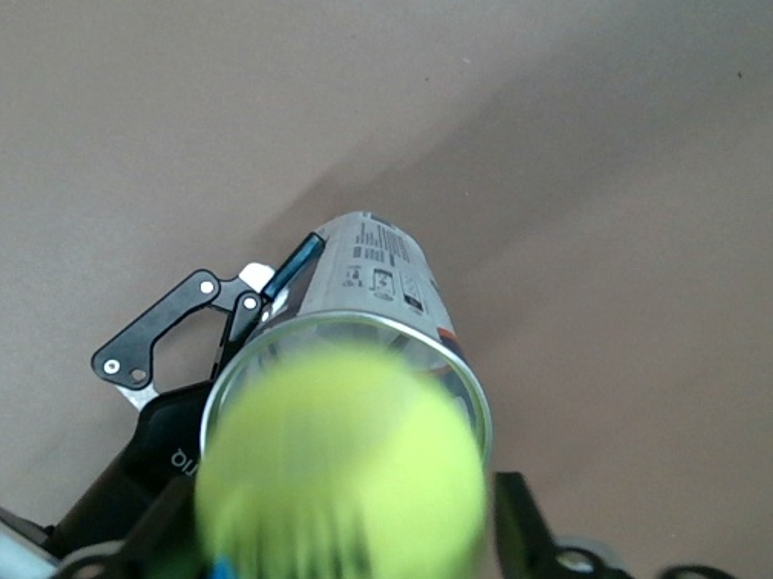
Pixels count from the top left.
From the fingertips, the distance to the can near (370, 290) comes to 5.6 centimetres.
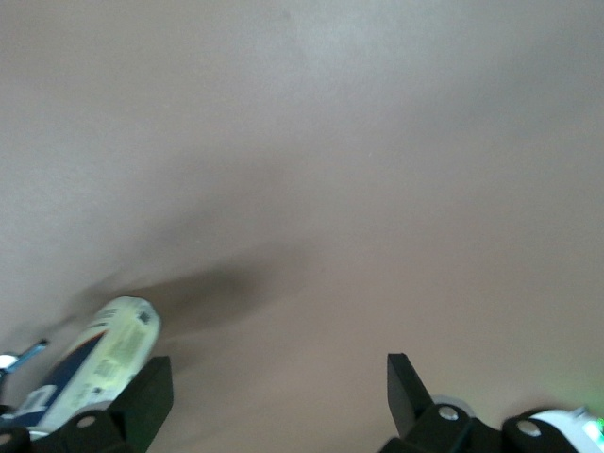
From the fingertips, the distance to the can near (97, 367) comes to 25.3 centimetres.
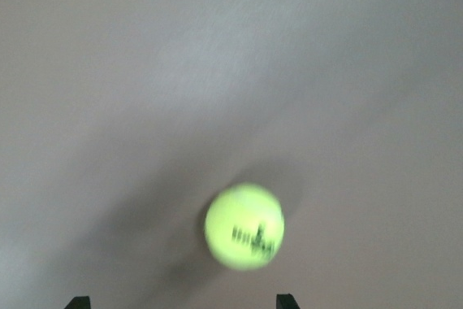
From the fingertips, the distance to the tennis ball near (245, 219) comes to 10.4 centimetres.
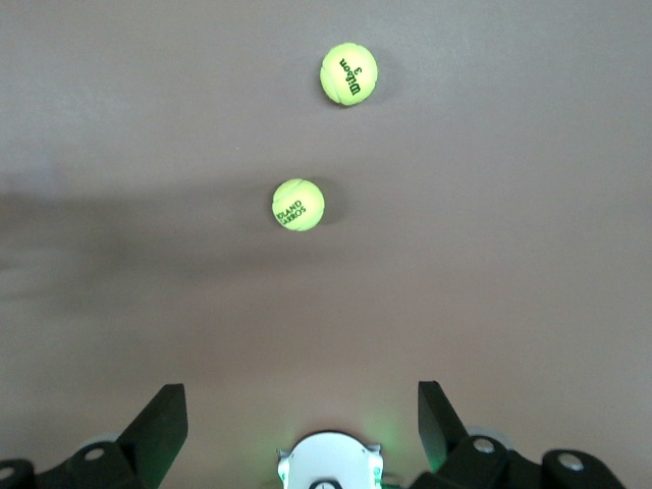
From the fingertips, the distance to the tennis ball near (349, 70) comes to 38.1 centimetres.
